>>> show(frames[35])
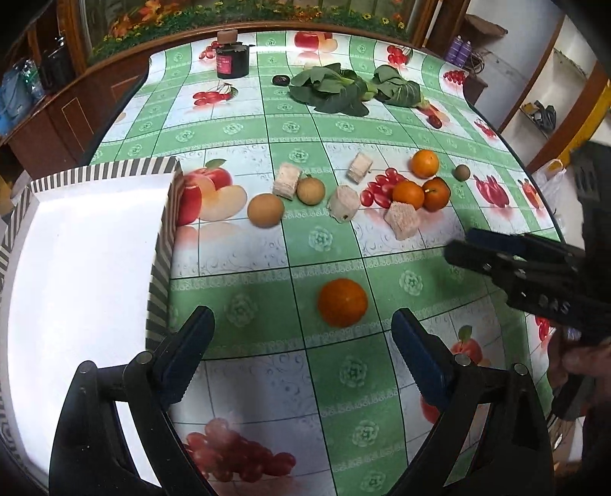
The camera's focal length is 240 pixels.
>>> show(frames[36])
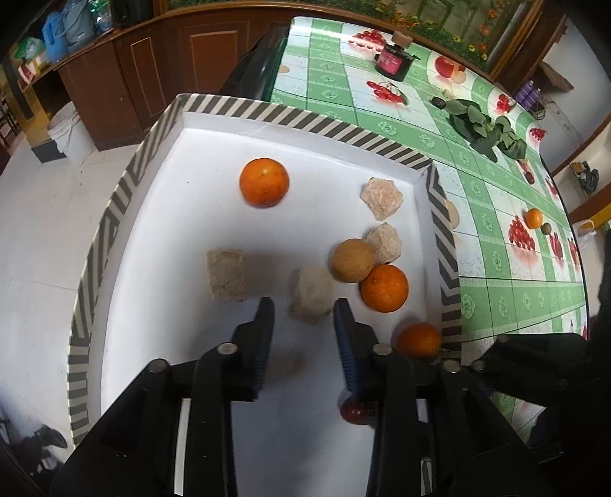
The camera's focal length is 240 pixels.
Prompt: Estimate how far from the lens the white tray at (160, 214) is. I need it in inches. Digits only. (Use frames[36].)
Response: 5.4

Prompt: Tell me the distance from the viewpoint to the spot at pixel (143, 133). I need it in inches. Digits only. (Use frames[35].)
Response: 9.0

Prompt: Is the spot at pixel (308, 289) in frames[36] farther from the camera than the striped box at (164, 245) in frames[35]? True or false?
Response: False.

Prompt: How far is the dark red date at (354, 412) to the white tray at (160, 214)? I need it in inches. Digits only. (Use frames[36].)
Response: 6.8

